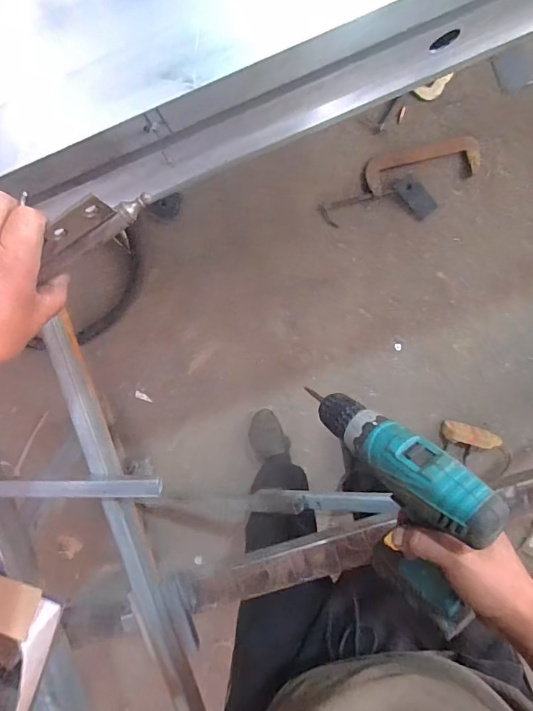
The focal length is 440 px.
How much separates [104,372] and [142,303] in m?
0.247

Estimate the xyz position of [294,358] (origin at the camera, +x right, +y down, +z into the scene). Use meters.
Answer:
(0.090, 0.010, 1.384)

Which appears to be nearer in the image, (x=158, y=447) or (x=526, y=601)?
(x=526, y=601)

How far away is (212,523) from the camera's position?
1.389 m

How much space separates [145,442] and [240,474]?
0.322 m

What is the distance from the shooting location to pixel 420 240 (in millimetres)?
1332

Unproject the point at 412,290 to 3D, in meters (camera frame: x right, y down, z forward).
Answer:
(0.449, -0.199, 1.343)

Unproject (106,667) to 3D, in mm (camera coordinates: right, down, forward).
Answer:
(-546, 1067, 1490)

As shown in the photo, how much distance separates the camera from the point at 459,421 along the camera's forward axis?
4.414ft

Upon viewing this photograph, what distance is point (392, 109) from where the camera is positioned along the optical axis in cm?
126.8

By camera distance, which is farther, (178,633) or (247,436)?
(247,436)

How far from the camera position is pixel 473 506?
1.042 feet

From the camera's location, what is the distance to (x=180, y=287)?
138.9cm

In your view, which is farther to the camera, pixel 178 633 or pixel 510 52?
pixel 510 52

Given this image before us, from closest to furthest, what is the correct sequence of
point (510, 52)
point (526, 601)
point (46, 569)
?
point (526, 601), point (510, 52), point (46, 569)

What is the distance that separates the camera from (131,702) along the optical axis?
1466 mm

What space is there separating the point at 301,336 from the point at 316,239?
0.302m

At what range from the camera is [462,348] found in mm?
1348

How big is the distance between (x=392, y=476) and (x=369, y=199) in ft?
3.796

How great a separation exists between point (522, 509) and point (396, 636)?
0.234 meters

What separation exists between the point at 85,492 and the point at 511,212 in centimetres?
136.1

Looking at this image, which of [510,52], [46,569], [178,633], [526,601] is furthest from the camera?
[46,569]

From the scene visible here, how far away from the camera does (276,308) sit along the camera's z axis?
4.544ft
